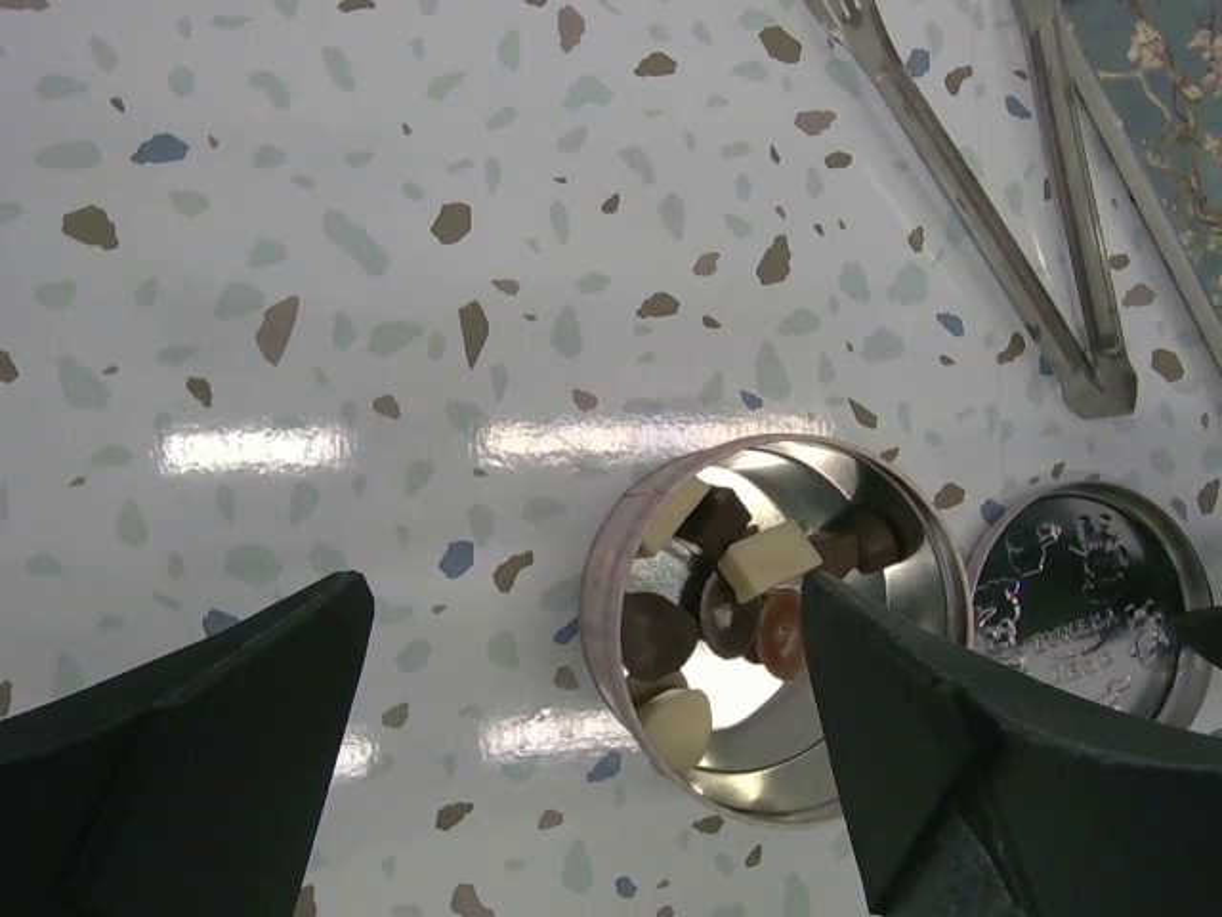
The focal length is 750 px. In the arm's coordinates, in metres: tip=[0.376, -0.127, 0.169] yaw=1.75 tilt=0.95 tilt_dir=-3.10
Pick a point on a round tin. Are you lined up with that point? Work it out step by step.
Round tin: at (1083, 574)
Going straight down, the gripper lands at: (522, 562)
Offset right in the picture ~ 0.268 m
Offset up in the picture ~ -0.007 m
Picture right, in the arm's axes = (cos(yaw), sin(yaw)) = (cos(1.75), sin(1.75)) = (-0.178, 0.984)
Picture up, in the arm's axes = (-sin(yaw), cos(yaw)) = (-0.984, -0.178)
Move = offset right * picture right + offset up * picture up = 0.268 * (-0.178, 0.984) + (-0.007) * (-0.984, -0.178) = (-0.041, 0.265) m
Goal = tip + move = (0.376, -0.127) + (-0.041, 0.265) = (0.335, 0.138) m
Distance to move = sqrt((-0.041)**2 + 0.265**2) = 0.268 m
Lined up (within 0.02 m)? 0.268 >= 0.02, so no
